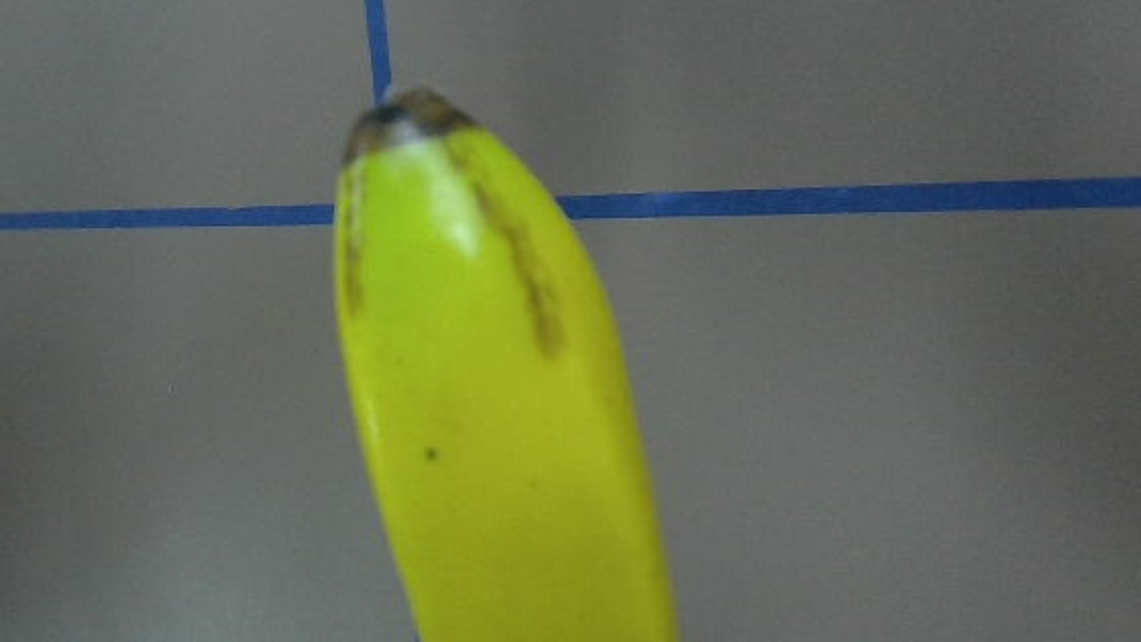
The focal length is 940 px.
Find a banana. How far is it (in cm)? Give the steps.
Pixel: (477, 329)
Opposite edges: (369, 471), (633, 412)
Apparent span = √((633 − 369)² + (471 − 412)²) = 271 px
Actual span ≈ 3.4 cm
Distance = focal length × actual span / apparent span = 940 × 3.4 / 271 = 11.8 cm
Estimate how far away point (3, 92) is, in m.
0.538
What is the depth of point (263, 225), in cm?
46.8
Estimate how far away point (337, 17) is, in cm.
43.1
